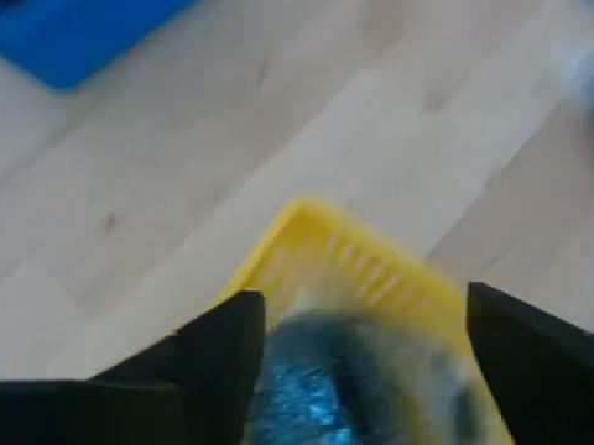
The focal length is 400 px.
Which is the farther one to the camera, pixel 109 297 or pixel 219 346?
pixel 109 297

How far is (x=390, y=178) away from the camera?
0.21 m

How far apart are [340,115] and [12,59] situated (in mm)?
157

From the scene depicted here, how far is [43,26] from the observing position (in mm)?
191

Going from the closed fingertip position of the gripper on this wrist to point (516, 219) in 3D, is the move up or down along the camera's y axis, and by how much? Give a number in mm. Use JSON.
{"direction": "up", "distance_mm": 22}

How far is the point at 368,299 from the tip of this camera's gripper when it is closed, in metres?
0.03

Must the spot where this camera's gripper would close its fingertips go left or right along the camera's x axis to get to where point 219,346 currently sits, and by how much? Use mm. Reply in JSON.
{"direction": "left", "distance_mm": 32}

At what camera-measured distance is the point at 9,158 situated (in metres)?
0.22

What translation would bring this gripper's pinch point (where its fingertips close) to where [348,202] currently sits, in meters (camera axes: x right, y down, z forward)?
(0.008, -0.031, 0.097)

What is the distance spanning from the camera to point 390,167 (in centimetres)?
21.0

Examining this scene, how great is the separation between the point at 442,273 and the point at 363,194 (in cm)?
5.6

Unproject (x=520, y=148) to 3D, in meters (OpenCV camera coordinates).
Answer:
(0.122, -0.040, 0.211)

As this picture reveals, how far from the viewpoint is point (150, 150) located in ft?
0.71

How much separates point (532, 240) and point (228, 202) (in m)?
0.16

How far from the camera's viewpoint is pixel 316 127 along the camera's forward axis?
21.8 centimetres

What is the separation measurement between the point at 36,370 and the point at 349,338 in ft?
0.49

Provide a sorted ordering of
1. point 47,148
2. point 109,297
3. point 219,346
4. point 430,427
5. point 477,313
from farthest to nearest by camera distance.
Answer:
1. point 47,148
2. point 109,297
3. point 430,427
4. point 477,313
5. point 219,346

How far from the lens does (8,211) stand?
21.0 centimetres

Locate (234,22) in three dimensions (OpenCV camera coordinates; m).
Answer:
(-0.036, -0.117, 0.239)

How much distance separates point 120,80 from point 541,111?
0.777 ft

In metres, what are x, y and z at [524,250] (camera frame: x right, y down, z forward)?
(0.116, 0.014, 0.195)

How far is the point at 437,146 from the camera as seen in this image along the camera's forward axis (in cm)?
21.3

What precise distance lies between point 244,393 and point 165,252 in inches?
5.04

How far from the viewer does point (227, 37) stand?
236 millimetres

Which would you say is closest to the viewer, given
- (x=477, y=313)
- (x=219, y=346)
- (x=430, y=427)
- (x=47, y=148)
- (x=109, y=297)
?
(x=219, y=346)

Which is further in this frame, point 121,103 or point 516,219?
point 121,103

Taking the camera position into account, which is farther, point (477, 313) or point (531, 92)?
point (531, 92)
